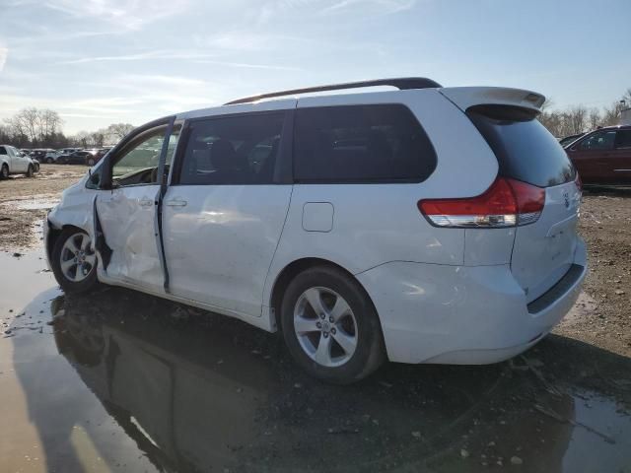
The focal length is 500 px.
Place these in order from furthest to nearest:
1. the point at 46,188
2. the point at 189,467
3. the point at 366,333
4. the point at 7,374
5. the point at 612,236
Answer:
the point at 46,188
the point at 612,236
the point at 7,374
the point at 366,333
the point at 189,467

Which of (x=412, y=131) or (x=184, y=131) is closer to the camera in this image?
(x=412, y=131)

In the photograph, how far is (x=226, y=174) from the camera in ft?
12.3

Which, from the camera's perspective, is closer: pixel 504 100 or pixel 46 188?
pixel 504 100

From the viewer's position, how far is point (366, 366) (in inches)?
121

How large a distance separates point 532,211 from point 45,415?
10.2ft

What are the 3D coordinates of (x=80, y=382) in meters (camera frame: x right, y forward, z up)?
(-1.64, 3.48, -1.02)

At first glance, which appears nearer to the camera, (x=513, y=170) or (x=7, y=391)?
(x=513, y=170)

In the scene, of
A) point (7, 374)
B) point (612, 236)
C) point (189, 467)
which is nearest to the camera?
point (189, 467)

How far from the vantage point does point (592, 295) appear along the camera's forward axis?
4914 mm

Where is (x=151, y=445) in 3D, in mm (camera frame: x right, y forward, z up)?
(-903, 2746, -1152)

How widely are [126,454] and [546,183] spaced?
283 centimetres

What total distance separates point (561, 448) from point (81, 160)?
55.3m

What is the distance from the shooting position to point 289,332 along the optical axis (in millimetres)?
3393

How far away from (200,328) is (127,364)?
763mm

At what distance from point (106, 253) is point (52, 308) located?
85cm

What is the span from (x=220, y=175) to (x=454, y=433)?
2.37 meters

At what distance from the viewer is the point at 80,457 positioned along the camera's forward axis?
2.64m

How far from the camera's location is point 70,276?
5254 millimetres

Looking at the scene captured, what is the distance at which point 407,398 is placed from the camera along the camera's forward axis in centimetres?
314

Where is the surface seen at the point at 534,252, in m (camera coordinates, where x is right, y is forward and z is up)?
(1.26, 2.87, -0.09)

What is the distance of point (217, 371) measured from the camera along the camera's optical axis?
3582 mm

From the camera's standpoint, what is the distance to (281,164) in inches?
134
